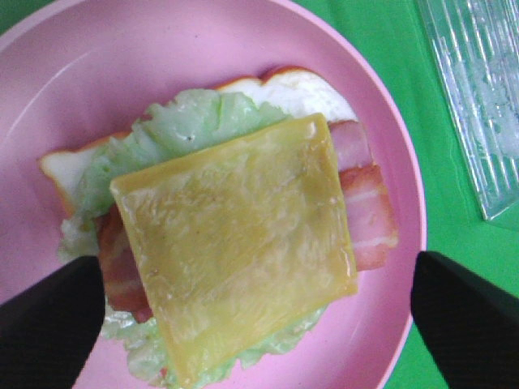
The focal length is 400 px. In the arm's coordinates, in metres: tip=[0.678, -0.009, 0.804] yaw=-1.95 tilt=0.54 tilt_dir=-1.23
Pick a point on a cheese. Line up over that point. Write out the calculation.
Cheese: at (237, 227)
Going straight down, the gripper lands at: (223, 261)
Offset right in the picture ~ 0.005 m
Offset up in the picture ~ 0.012 m
Picture right, in the arm's axes = (cos(yaw), sin(yaw)) = (cos(-1.95), sin(-1.95)) = (-0.370, -0.929)
Picture up, in the arm's axes = (-sin(yaw), cos(yaw)) = (0.929, -0.370)
Move = offset right * picture right + offset up * picture up = 0.005 * (-0.370, -0.929) + 0.012 * (0.929, -0.370) = (0.009, -0.009) m
New position = tip + move = (0.678, -0.009) + (0.009, -0.009) = (0.687, -0.018) m
Distance to move = sqrt(0.009**2 + (-0.009)**2) = 0.013 m
Already lined up (within 0.02 m)? 0.013 < 0.02, so yes
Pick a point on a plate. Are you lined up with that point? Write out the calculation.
Plate: at (85, 64)
Going straight down, the gripper lands at: (223, 261)
Offset right in the picture ~ -0.046 m
Offset up in the picture ~ 0.072 m
Picture right, in the arm's axes = (cos(yaw), sin(yaw)) = (cos(-1.95), sin(-1.95)) = (-0.370, -0.929)
Picture up, in the arm's axes = (-sin(yaw), cos(yaw)) = (0.929, -0.370)
Move = offset right * picture right + offset up * picture up = -0.046 * (-0.370, -0.929) + 0.072 * (0.929, -0.370) = (0.084, 0.016) m
New position = tip + move = (0.678, -0.009) + (0.084, 0.016) = (0.762, 0.007) m
Distance to move = sqrt(0.084**2 + 0.016**2) = 0.086 m
Lined up (within 0.02 m)? 0.086 >= 0.02, so no
